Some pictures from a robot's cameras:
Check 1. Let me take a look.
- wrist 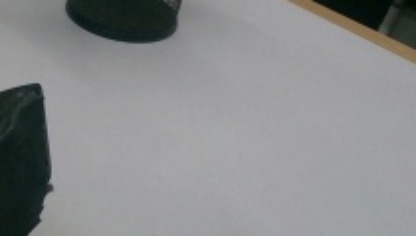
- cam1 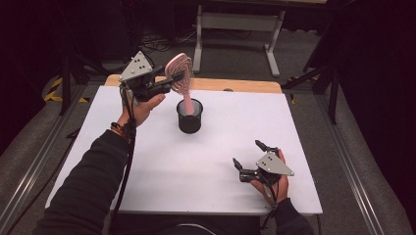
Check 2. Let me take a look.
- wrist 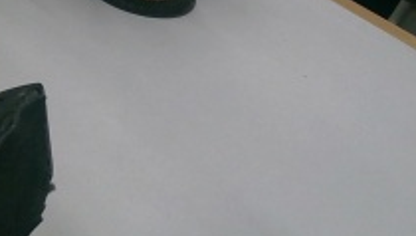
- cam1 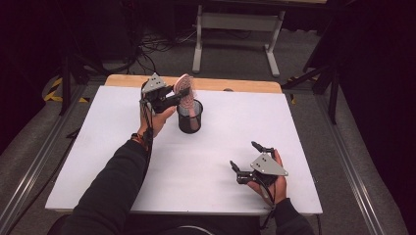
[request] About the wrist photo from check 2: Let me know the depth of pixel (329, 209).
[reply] Approximately 0.204 meters.
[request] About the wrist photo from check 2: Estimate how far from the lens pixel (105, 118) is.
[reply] Roughly 0.200 meters.
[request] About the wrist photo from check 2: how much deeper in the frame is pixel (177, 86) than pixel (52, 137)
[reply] Pixel (177, 86) sits 0.055 meters further back.
